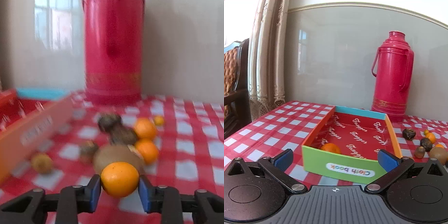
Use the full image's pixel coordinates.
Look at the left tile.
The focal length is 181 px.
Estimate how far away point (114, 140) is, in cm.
25.8
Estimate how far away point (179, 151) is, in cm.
26.7
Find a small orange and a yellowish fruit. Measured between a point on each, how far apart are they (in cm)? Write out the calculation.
Small orange: pixel (120, 179), depth ≈ 12.3 cm
Yellowish fruit: pixel (41, 163), depth ≈ 20.8 cm
Difference across the image ≈ 9.8 cm
Depth difference = 20.8 − 12.3 = 8.5 cm
Straight-line distance = √(difference across the image² + depth difference²) = √(9.8² + 8.5²) = 13.0 cm
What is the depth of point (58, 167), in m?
0.23
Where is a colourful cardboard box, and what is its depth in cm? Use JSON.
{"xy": [10, 141], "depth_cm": 20.6}
